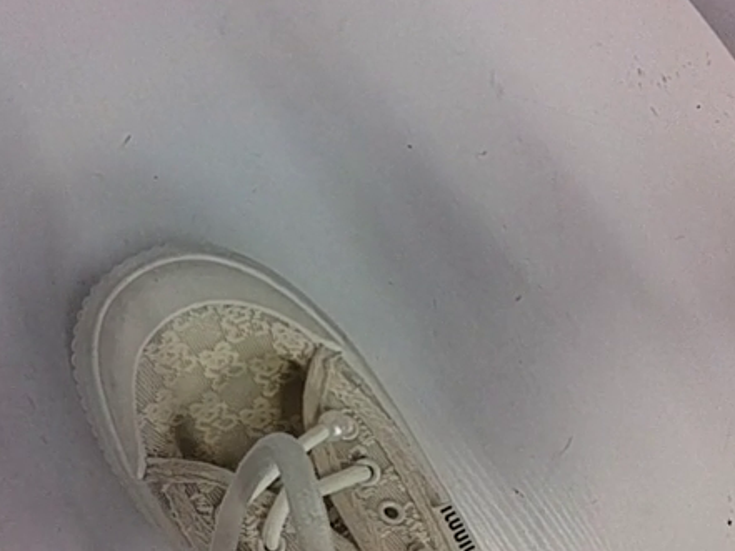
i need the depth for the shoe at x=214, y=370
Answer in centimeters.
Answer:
Roughly 17.8cm.
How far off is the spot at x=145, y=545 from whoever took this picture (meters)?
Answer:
Maybe 0.187m.
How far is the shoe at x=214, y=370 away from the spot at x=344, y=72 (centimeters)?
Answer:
Just about 17.4cm.
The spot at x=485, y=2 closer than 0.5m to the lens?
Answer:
Yes
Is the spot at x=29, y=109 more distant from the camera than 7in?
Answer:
Yes
